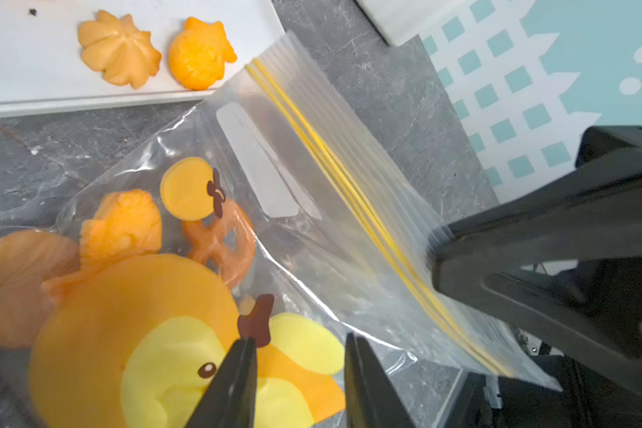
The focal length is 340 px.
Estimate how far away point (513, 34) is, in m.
0.519
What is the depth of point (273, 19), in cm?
29.3
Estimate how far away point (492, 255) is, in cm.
11.0
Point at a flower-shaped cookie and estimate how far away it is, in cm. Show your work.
Position in the image: (121, 54)
Edge pixels: (99, 71), (136, 28)
Size in pixels = √((136 − 99)² + (71 − 28)²) = 57 px
Real size ≈ 3.2 cm
Depth = focal length × real size / size in pixels = 340 × 3.2 / 57 = 19.1 cm
